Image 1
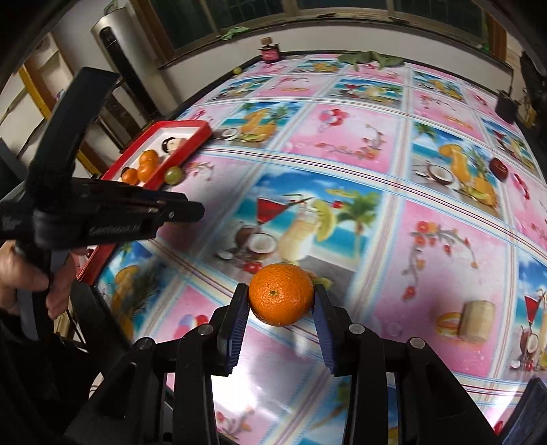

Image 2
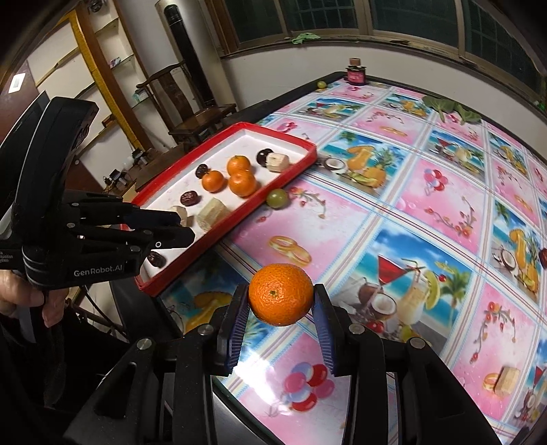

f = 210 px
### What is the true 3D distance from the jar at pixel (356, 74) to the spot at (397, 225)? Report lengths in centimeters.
approximately 53.1 centimeters

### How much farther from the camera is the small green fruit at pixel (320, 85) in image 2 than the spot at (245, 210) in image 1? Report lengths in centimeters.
28.9 centimeters

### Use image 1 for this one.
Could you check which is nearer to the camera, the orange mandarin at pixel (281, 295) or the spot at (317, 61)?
the orange mandarin at pixel (281, 295)

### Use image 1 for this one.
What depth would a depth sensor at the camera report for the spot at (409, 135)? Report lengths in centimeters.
approximately 20.4 centimeters

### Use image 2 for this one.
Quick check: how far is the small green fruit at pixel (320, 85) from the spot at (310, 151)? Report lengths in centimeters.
approximately 39.7 centimeters

